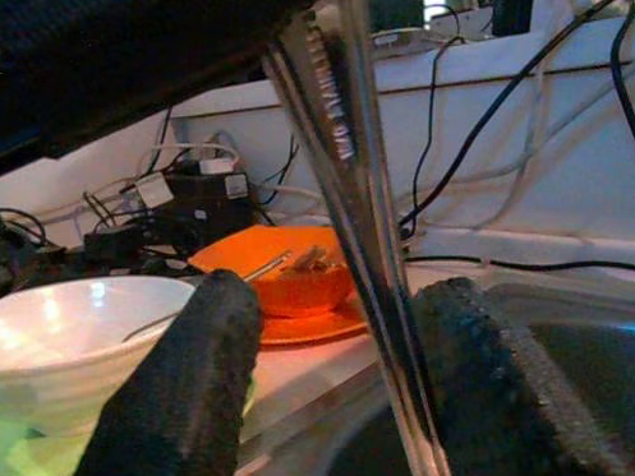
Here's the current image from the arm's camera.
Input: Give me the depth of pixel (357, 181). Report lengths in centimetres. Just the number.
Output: 7.3
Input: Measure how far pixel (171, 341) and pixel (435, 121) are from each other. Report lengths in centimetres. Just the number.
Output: 52.8
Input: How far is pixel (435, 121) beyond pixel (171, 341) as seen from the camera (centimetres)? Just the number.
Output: 48.7
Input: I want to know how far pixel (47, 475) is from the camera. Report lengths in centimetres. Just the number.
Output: 25.1
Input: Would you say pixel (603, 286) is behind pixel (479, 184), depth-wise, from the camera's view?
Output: No.
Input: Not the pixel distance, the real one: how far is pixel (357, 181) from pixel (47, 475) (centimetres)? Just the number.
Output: 26.2
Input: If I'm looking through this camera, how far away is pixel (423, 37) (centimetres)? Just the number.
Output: 51.9
